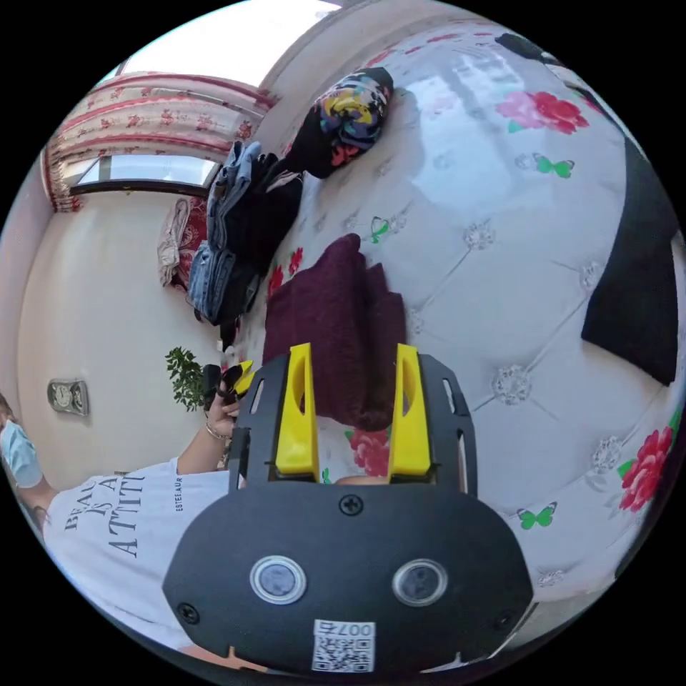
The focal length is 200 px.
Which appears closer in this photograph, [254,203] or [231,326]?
[254,203]

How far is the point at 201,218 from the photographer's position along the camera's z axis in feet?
3.77

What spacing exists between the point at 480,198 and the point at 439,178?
7.5 cm

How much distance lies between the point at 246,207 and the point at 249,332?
0.56 meters

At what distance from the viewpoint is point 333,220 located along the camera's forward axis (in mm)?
392

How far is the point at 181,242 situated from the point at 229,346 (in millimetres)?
894

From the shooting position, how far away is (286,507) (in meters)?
0.04

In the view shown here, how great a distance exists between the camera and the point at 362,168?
323 mm

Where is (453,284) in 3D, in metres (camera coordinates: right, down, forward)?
(0.119, -0.067, 0.188)

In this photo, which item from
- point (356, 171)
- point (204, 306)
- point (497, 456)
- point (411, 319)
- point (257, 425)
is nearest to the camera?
point (257, 425)

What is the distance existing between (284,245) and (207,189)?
1378 mm

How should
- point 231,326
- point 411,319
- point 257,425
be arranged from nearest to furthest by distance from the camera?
point 257,425, point 411,319, point 231,326

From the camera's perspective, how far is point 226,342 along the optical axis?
131.3 cm

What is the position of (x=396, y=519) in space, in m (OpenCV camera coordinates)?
(0.014, 0.044, 0.040)

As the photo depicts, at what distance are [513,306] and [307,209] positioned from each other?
58.3cm

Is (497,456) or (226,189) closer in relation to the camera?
(497,456)

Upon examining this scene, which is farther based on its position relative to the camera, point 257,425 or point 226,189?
point 226,189

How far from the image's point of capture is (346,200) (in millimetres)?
357

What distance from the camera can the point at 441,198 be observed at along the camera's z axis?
194 millimetres

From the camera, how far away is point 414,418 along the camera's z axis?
72 millimetres

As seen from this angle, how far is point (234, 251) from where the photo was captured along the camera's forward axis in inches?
24.92

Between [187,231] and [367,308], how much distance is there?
1.69 meters

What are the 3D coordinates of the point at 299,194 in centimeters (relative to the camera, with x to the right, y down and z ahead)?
(-14.0, -52.1, 55.5)
